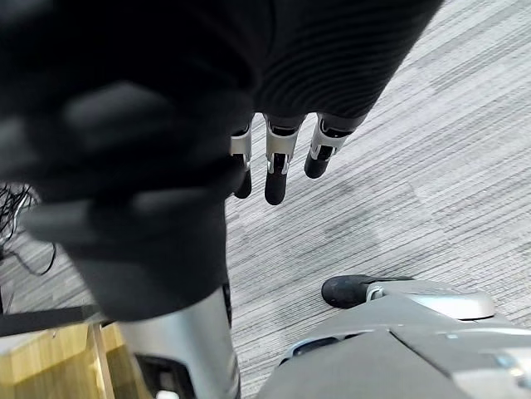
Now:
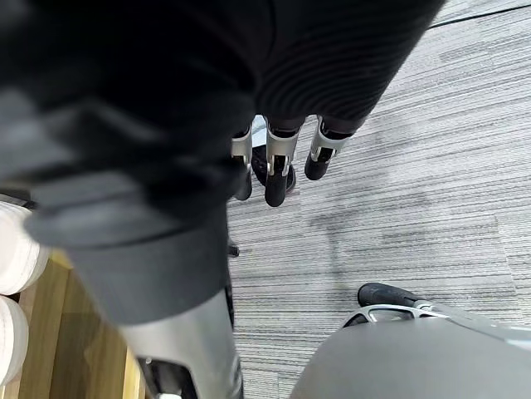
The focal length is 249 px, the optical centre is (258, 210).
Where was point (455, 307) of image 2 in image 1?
[406, 275]
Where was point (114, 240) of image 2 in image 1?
moved
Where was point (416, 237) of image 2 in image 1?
[352, 223]
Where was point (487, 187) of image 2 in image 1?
[393, 159]
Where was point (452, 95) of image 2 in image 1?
hidden
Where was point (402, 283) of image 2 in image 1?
[356, 268]
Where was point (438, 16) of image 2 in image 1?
hidden
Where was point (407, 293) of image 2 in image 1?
[362, 278]
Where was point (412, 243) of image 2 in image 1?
[351, 230]
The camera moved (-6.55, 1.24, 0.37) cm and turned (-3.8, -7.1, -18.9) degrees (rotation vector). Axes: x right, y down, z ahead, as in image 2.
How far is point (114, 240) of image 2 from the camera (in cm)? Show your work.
Same point in image 1: it moved, so can't triangulate
Estimated depth ≈ 4.6 cm
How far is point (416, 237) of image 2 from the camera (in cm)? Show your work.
Same point in image 1: (352, 223)
Lens distortion: small
With the camera's turn undone = (352, 223) rotated by (3.8, 7.1, 18.9) degrees = (381, 243)
Disparity in x = 381 - 416 = -35 px
Pixels from centre = 381 - 258 = 123 px
Depth = (focal length · move right - pixels from centre · move ahead) / disparity = (249 · (-6.55) - 123 · 0.37) / (-35) = (-1630.95 - 45.51) / (-35) = -1676.46 / (-35) = 47.9 cm
